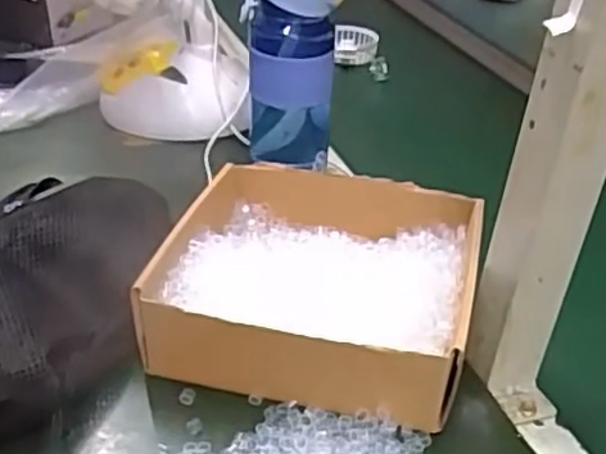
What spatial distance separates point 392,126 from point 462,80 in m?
0.123

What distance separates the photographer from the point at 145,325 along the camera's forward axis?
49.5 cm

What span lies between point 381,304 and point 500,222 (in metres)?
0.095

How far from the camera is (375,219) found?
637 millimetres

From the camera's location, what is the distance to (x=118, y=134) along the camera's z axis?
834 mm

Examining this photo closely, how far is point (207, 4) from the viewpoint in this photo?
0.834m

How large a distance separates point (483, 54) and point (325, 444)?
0.888 meters

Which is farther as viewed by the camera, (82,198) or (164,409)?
(82,198)

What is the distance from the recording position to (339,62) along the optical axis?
3.630 feet

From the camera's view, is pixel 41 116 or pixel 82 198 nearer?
pixel 82 198

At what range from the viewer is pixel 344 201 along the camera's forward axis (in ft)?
2.095

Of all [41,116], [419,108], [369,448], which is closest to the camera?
[369,448]

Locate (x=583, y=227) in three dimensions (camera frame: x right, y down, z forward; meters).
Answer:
(0.170, 0.001, 0.466)

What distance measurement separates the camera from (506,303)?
0.506 m

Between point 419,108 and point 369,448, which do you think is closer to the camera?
point 369,448

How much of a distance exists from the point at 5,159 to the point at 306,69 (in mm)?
316

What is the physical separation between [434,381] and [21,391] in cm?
24.3

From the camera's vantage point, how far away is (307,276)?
0.548 metres

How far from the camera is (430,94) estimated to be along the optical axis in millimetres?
1030

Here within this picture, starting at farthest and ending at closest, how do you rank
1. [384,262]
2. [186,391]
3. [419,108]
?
[419,108] → [384,262] → [186,391]

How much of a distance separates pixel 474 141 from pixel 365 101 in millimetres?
169

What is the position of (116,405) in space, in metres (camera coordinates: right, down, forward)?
(-0.119, 0.115, 0.487)

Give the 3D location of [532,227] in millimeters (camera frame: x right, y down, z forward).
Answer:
(143, 1, 480)
